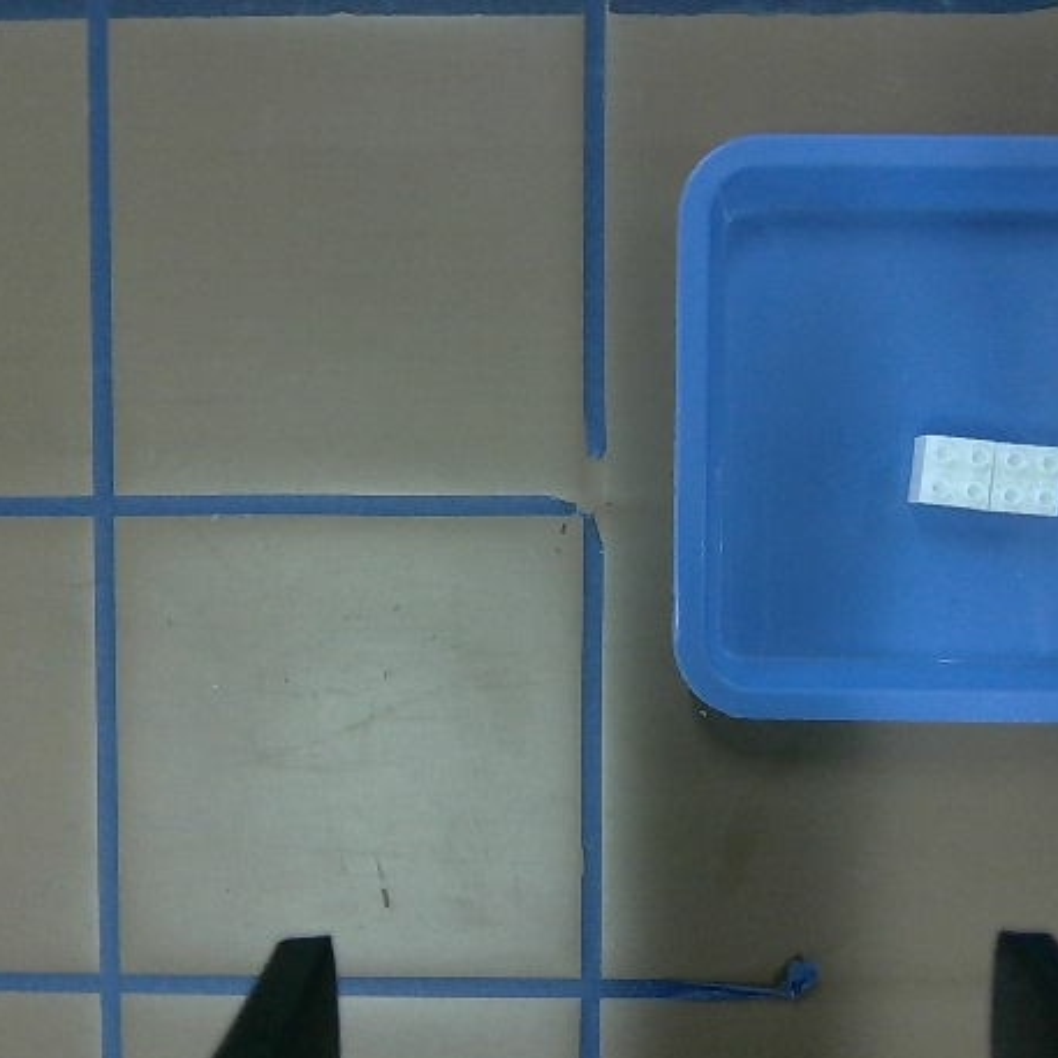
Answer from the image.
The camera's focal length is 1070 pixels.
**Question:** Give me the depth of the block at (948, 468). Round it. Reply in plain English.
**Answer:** Around 20 inches.

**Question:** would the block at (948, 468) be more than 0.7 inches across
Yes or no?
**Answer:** Yes

